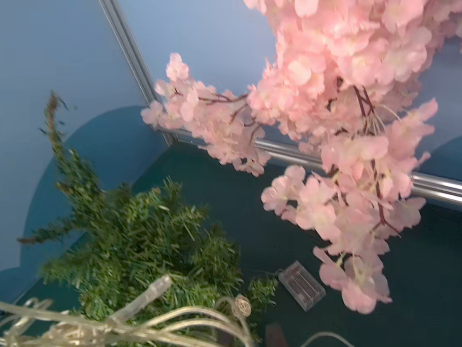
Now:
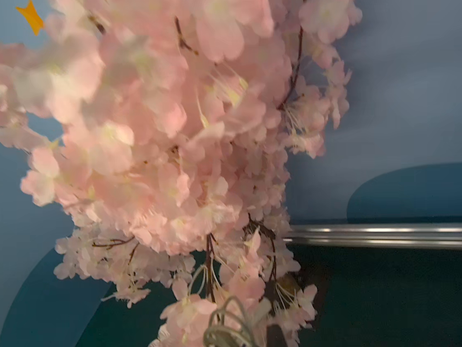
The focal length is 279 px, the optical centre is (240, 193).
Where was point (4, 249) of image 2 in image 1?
[65, 92]
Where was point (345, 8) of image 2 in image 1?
out of view
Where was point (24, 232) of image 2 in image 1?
[85, 83]
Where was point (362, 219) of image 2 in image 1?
[438, 175]
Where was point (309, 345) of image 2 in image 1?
hidden
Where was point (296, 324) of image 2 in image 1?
[392, 227]
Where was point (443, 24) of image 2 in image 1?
out of view
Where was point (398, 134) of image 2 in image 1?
out of view
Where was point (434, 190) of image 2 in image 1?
out of view
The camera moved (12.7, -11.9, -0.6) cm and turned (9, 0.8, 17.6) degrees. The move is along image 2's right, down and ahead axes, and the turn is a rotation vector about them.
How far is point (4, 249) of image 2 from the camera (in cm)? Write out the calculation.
Match in image 1: (65, 92)
Lens distortion: small, but non-square pixels can throw off triangulation
Estimated depth ≈ 73.2 cm
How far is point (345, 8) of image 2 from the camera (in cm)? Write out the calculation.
Match in image 1: out of view, so can't triangulate
Estimated depth ≈ 24.3 cm
